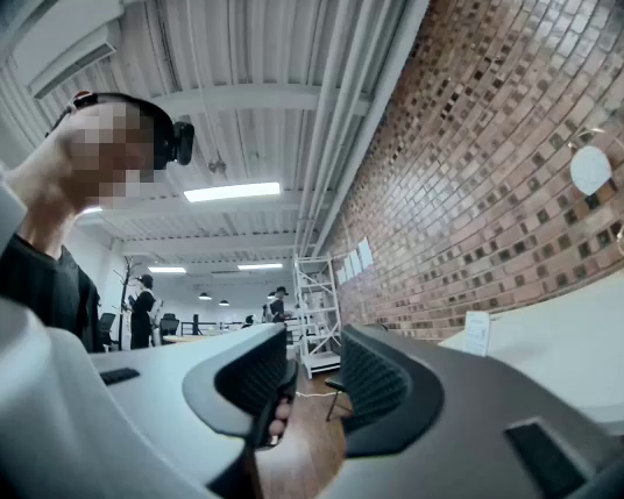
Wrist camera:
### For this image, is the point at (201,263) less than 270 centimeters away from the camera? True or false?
False.

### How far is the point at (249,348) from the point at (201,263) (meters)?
About 5.01 meters.

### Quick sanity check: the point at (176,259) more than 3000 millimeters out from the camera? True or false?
True.

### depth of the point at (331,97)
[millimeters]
About 1227 millimeters.

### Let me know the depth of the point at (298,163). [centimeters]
About 236 centimeters.

